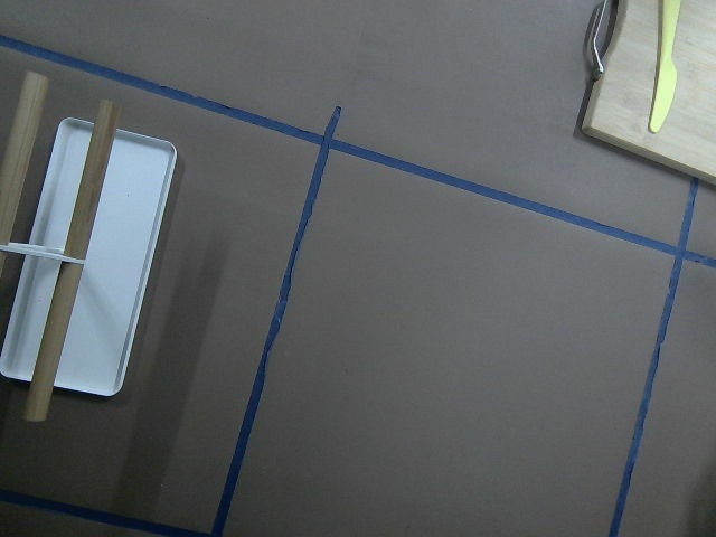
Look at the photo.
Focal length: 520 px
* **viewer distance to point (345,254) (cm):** 52
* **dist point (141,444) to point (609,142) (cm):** 56
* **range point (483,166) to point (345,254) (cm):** 17
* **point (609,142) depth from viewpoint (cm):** 55
